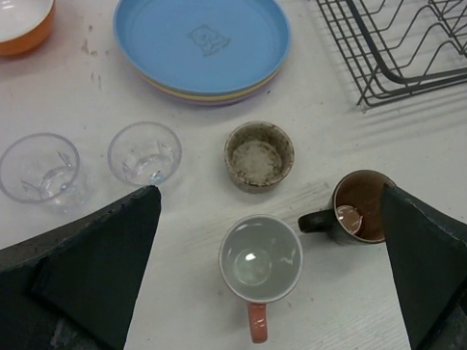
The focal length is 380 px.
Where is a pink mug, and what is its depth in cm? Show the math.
Pixel: (259, 257)
Edge pixels: (231, 291), (303, 257)
Size in the image = sqrt((303 - 231)^2 + (291 - 257)^2) = 80 px
Real size: about 6.1 cm
Depth = focal length * real size / size in the image = 380 * 6.1 / 80 = 29.0 cm
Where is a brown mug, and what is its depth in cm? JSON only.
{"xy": [358, 208], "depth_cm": 40.7}
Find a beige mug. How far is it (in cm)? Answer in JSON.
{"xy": [259, 154], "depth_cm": 41.7}
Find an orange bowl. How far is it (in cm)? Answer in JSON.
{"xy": [11, 4], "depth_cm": 42.0}
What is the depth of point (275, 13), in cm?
46.8
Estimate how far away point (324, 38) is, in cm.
50.4
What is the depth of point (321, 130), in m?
0.450
